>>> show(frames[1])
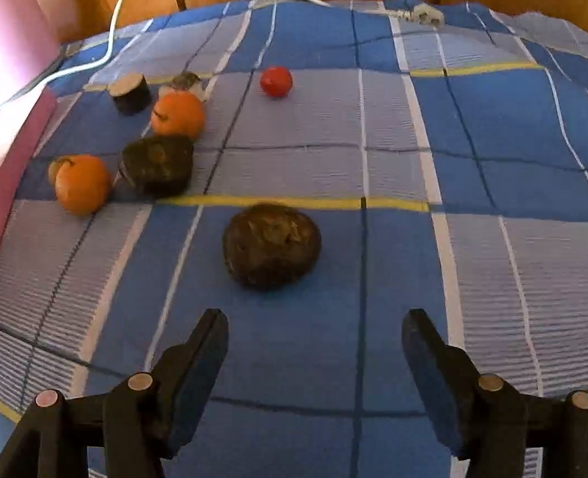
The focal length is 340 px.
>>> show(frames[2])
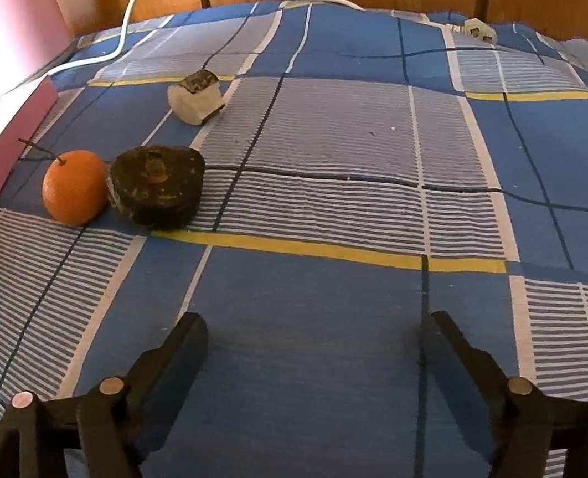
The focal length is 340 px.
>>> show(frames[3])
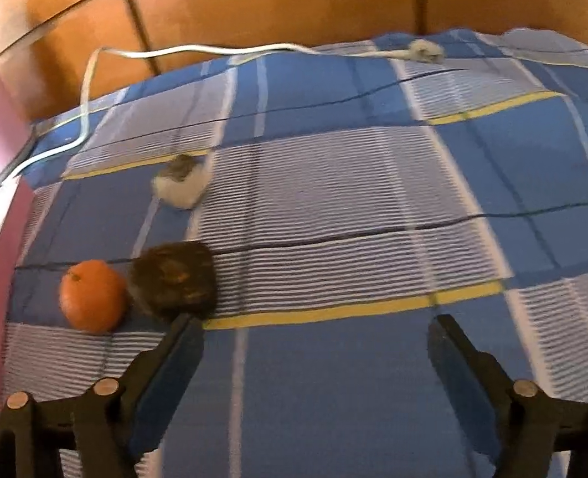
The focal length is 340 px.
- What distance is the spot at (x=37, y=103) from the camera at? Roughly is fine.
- 44 cm
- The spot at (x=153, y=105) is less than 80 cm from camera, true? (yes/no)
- yes
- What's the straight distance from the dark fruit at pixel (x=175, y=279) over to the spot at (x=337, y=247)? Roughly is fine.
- 9 cm
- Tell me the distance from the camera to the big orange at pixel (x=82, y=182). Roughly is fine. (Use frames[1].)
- 18 cm
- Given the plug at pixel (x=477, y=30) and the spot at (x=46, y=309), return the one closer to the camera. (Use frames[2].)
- the spot at (x=46, y=309)
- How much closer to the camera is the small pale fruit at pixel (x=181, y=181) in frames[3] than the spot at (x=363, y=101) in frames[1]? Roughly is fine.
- 3 cm
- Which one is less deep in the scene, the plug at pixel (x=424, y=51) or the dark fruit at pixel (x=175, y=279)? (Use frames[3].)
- the dark fruit
